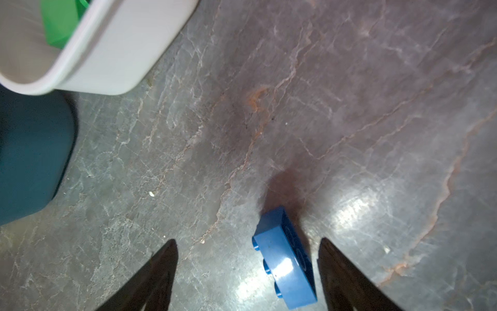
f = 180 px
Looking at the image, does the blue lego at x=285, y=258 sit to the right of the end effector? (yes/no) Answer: yes
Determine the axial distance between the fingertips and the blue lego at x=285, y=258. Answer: The blue lego at x=285, y=258: 0.006 meters.
